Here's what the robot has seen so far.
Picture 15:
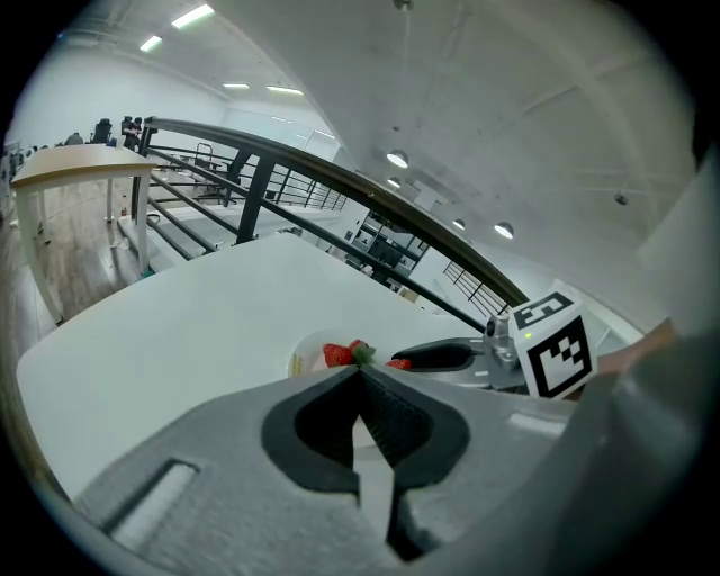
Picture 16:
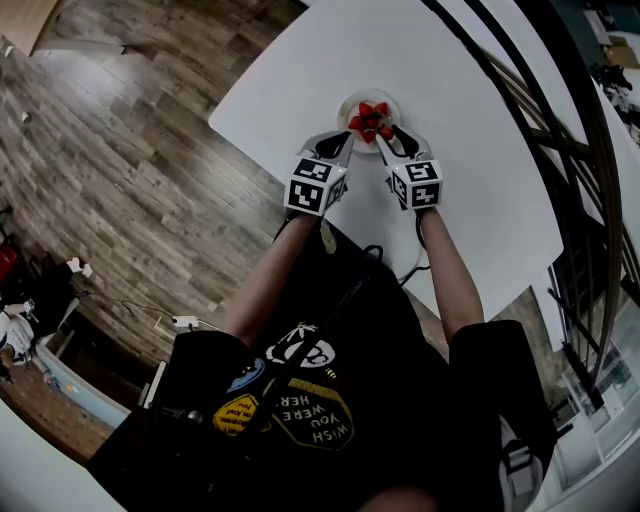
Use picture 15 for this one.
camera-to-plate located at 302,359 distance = 0.18 meters
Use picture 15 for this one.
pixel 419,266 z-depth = 8.17 meters
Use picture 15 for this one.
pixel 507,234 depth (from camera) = 3.27 meters
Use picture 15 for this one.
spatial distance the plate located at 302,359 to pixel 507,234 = 5.02 meters
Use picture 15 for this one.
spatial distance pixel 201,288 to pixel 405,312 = 0.44 meters
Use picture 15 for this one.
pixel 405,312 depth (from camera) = 0.45 meters
